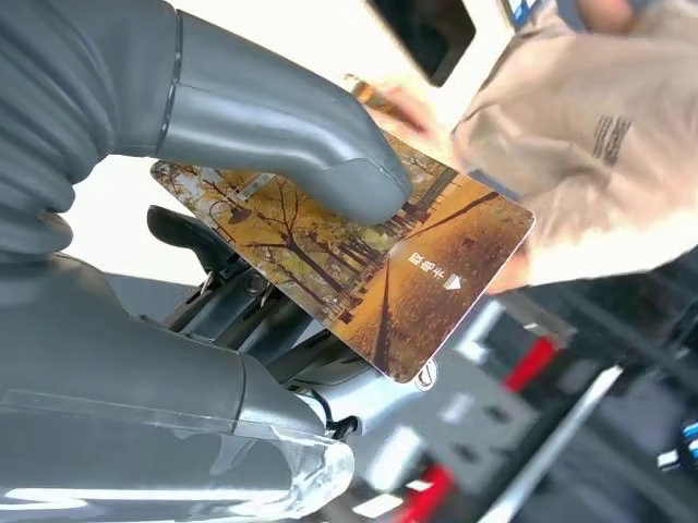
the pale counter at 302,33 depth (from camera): 39.5 cm
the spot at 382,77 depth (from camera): 47.4 cm
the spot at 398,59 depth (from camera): 47.1 cm
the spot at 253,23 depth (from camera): 36.6 cm
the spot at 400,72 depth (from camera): 48.2 cm
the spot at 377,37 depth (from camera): 44.4 cm
